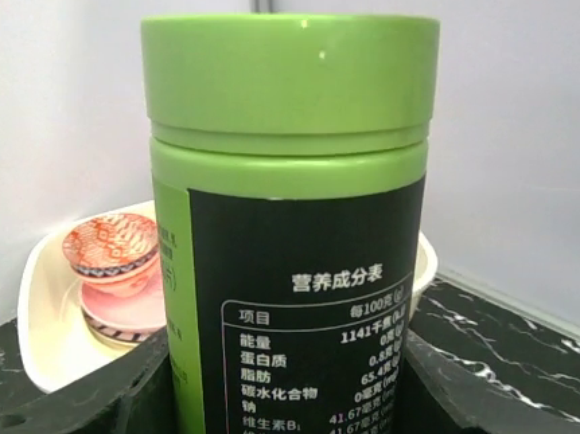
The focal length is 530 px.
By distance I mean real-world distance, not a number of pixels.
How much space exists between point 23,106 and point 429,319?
1.791ft

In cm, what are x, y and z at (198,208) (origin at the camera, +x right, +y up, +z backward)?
(-1.5, 0.1, -8.5)

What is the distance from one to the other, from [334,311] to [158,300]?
1.985ft

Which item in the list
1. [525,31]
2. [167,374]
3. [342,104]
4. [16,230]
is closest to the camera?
[342,104]

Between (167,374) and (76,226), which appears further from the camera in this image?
(76,226)

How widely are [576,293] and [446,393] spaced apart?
653 mm

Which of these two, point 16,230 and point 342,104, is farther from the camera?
point 16,230

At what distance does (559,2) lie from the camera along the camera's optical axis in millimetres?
536

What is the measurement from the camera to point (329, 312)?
0.278ft

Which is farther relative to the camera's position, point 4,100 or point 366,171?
point 4,100

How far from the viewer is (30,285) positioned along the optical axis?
606 millimetres

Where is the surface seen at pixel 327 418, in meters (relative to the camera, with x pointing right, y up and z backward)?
(0.007, -0.036, -0.090)

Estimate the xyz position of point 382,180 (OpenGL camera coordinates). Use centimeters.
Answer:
(1.5, 0.6, -8.3)

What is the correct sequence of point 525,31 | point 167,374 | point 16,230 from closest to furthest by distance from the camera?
point 167,374 < point 525,31 < point 16,230

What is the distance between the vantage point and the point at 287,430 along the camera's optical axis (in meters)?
0.089

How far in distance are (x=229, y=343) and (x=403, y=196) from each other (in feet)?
0.126

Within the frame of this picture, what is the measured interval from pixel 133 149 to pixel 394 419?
2.377 ft

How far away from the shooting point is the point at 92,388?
8.9cm

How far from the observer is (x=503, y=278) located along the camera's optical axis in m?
0.705

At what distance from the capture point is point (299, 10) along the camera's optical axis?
2.519ft

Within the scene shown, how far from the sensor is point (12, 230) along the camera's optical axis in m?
0.658

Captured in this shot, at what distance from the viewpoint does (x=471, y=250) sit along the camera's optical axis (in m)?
0.730
